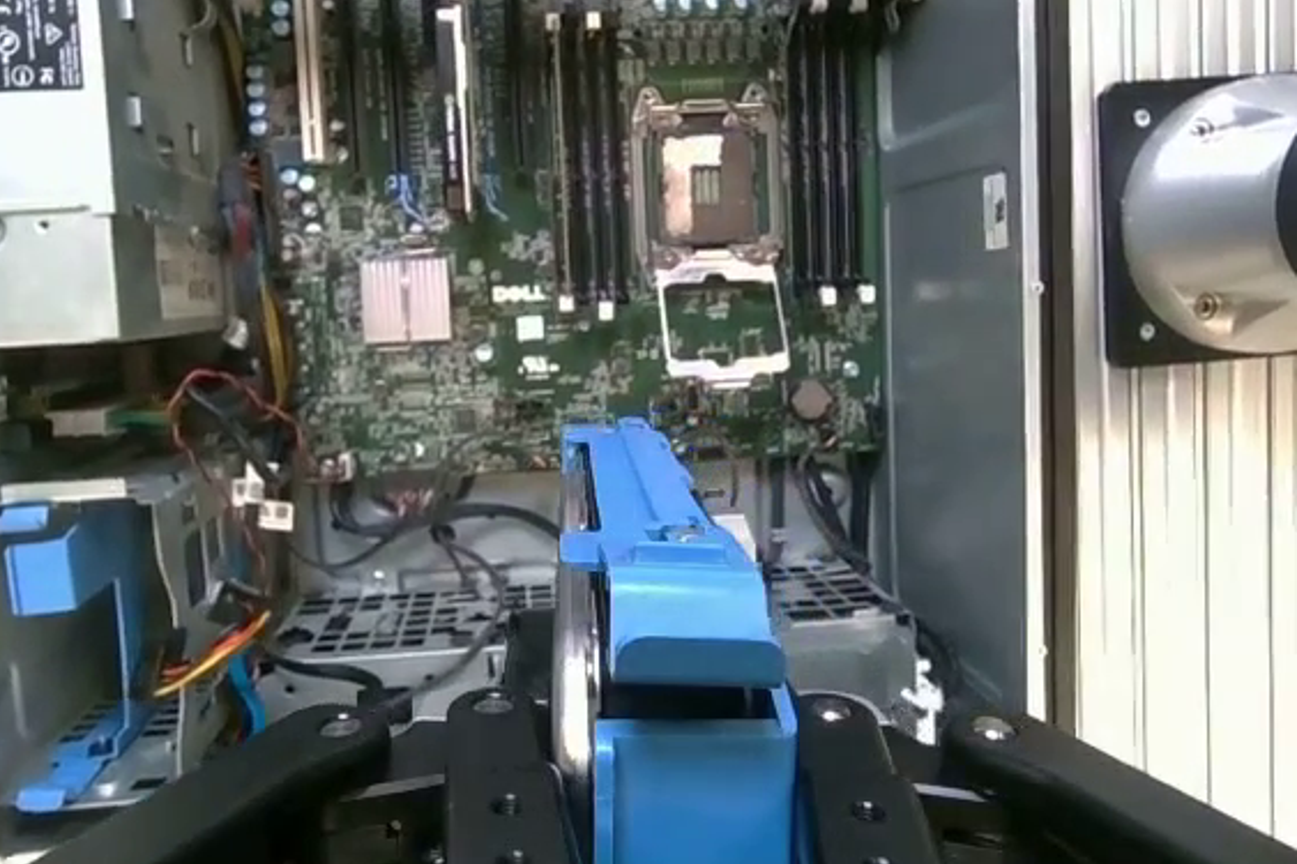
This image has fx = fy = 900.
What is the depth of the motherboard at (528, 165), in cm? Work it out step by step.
Physical size ≈ 30.8 cm
Opposite edges: (267, 179), (870, 149)
Size in the image = √((870 − 267)² + (179 − 149)²) = 604 px
Distance from the camera = focal length × physical size / size in the image = 900 × 30.8 / 604 = 45.9 cm
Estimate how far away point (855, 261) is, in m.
0.471
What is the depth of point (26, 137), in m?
0.304
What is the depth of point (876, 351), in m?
0.480
